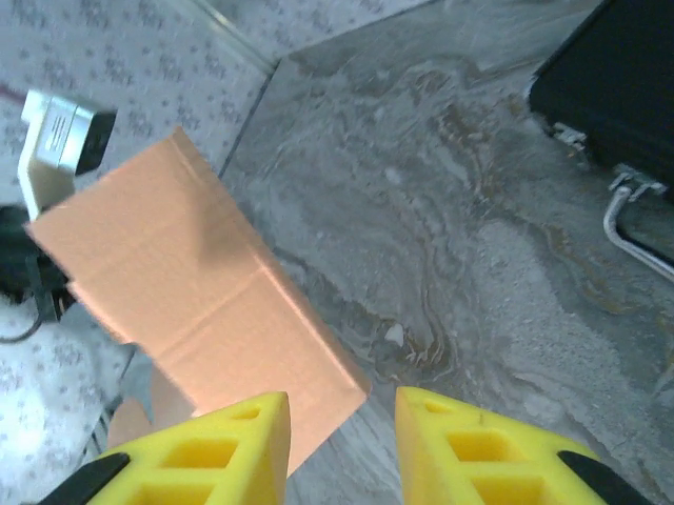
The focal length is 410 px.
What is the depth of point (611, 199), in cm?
28.7
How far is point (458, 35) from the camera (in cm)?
47.1
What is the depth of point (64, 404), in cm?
69.6
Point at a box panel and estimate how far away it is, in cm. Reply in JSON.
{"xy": [200, 316], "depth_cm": 11.3}
